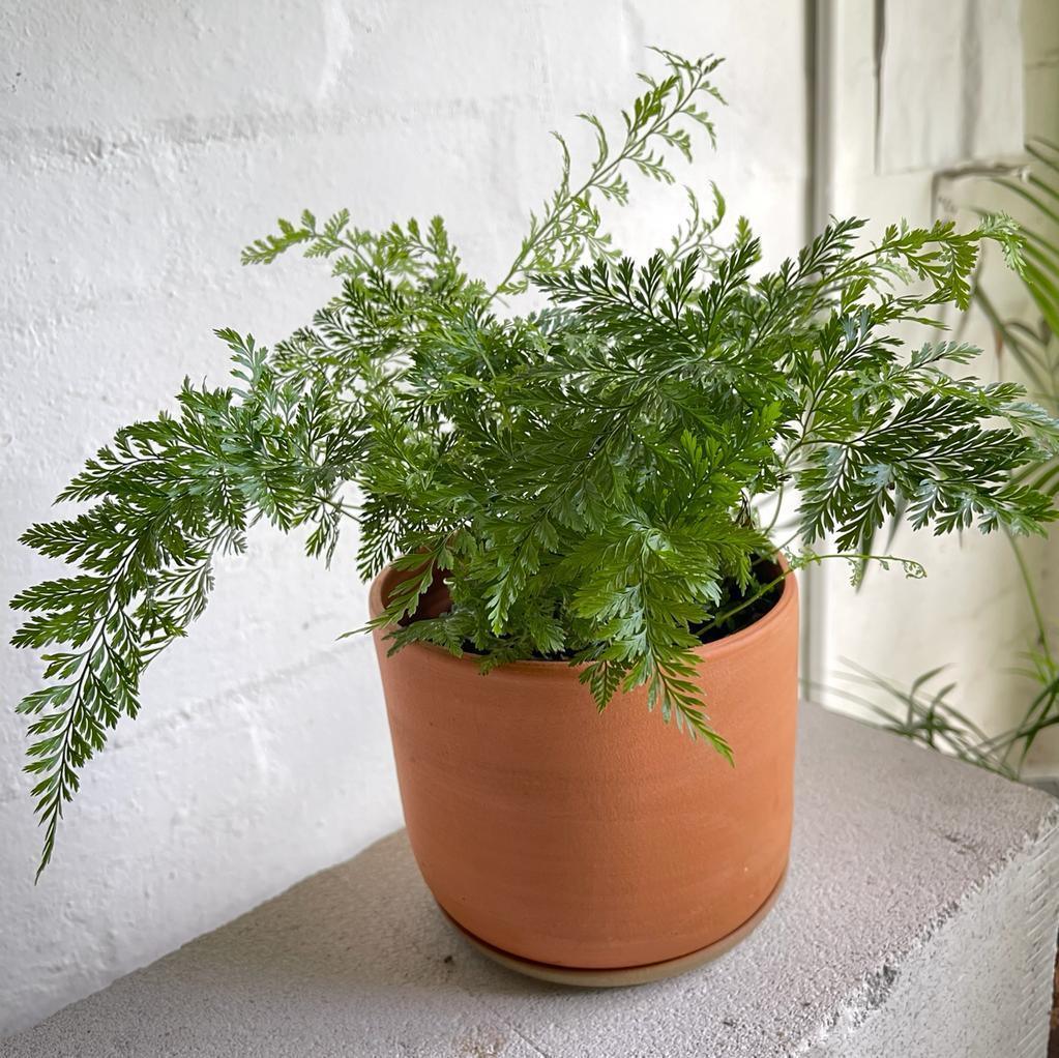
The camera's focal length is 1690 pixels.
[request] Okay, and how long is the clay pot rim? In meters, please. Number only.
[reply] 0.17
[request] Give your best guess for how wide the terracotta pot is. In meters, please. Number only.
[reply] 0.16
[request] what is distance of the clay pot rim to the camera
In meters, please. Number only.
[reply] 0.66
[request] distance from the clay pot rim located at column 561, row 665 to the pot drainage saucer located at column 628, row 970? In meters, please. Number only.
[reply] 0.15
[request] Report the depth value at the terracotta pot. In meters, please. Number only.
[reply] 0.68
